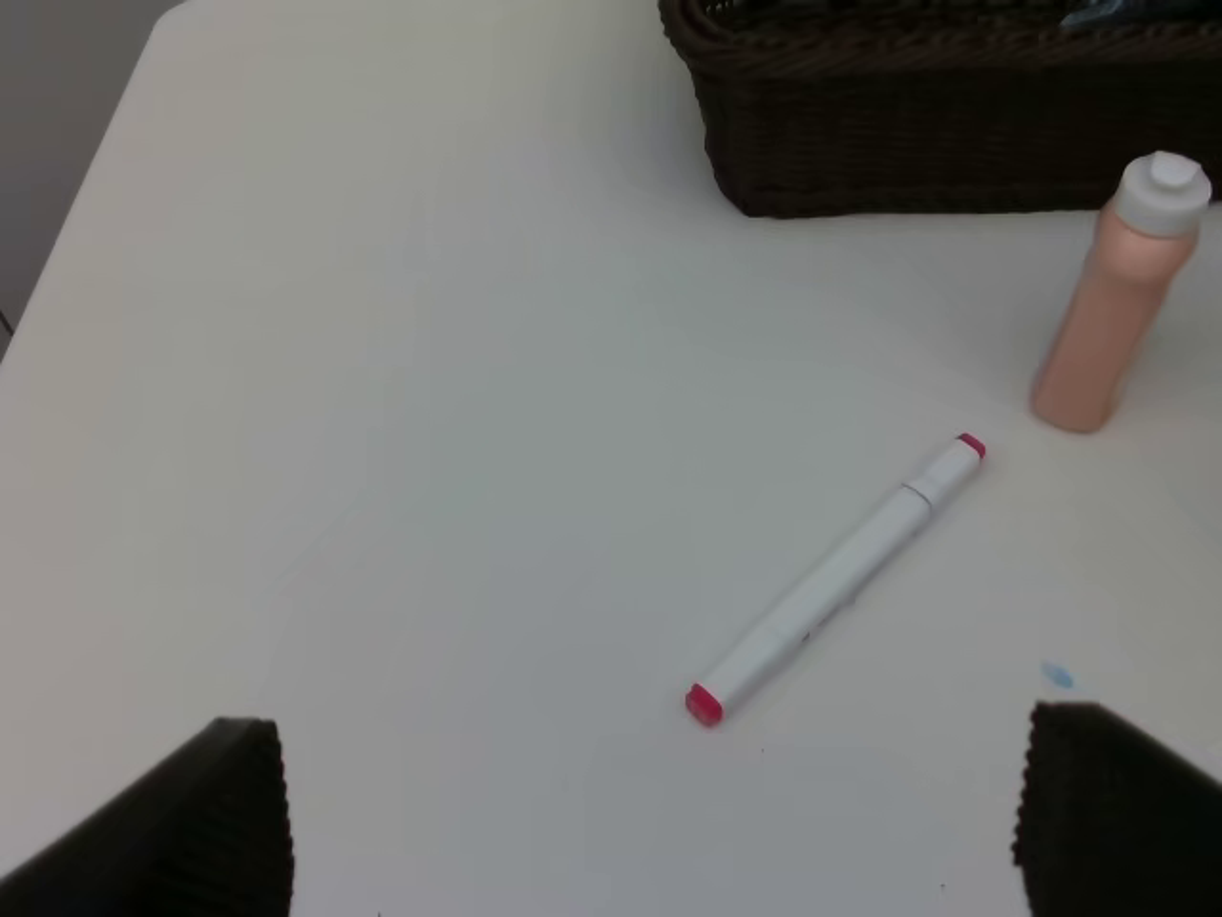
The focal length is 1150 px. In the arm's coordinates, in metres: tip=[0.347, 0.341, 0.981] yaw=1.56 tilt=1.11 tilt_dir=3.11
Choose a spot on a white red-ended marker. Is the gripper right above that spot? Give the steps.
White red-ended marker: pixel (837, 579)
Spot straight below the gripper: below the image
Offset right in the image ≈ 0.074 m
Offset up in the image ≈ 0.161 m
Image right, in the arm's axes = (cos(yaw), sin(yaw)) = (cos(1.56), sin(1.56)) = (0.011, 1.000)
Image up, in the arm's axes = (-sin(yaw), cos(yaw)) = (-1.000, 0.011)
Move = offset right × image right + offset up × image up = 0.074 × (0.011, 1.000) + 0.161 × (-1.000, 0.011) = (-0.160, 0.076) m
New position = tip + move = (0.347, 0.341) + (-0.160, 0.076) = (0.187, 0.417) m
Distance to move = √((-0.160)² + 0.076²) = 0.177 m
Lined up (within 0.02 m)? 0.177 ≥ 0.02, so no
